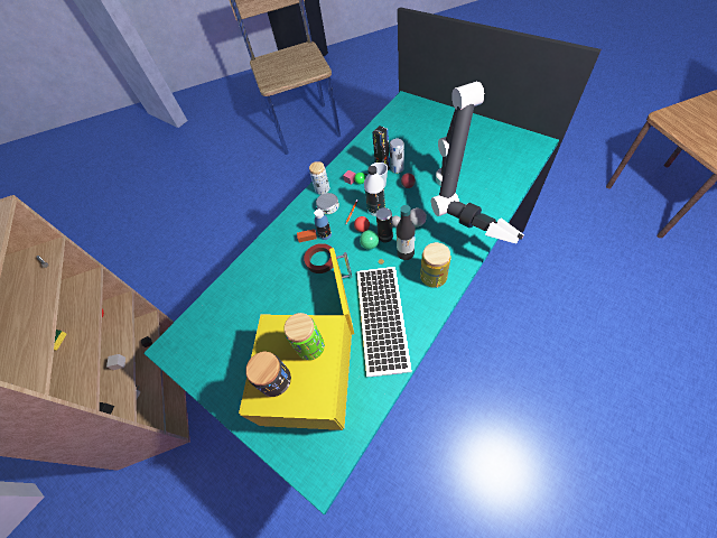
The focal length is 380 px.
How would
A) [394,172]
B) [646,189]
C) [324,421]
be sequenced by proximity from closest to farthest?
[324,421], [394,172], [646,189]

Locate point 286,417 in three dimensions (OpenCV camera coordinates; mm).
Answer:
(-175, 360, 914)

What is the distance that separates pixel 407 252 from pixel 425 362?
677mm

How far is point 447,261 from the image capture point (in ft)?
3.668

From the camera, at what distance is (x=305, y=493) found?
95.4cm

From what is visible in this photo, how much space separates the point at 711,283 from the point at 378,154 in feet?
5.540

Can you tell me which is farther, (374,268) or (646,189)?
(646,189)

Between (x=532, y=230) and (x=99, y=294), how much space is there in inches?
79.41

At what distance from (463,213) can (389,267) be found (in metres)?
0.296

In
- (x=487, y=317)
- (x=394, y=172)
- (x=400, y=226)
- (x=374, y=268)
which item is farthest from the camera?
(x=487, y=317)

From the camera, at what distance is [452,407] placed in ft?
5.241

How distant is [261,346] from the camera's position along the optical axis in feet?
3.337

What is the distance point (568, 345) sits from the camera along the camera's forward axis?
5.516 ft

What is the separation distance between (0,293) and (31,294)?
0.114 m

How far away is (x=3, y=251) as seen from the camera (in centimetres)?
102.1

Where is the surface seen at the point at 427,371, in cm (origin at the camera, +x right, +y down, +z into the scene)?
(30.9, 45.9, 168.9)

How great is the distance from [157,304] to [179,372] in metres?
1.032

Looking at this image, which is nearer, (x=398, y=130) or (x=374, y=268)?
(x=374, y=268)

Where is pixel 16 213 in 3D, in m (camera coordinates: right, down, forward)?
(-1.059, -0.172, 1.166)

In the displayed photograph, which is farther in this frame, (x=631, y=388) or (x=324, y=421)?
(x=631, y=388)

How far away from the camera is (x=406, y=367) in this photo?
1080mm

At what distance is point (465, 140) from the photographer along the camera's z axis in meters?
1.129

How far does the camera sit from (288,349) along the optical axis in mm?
1005
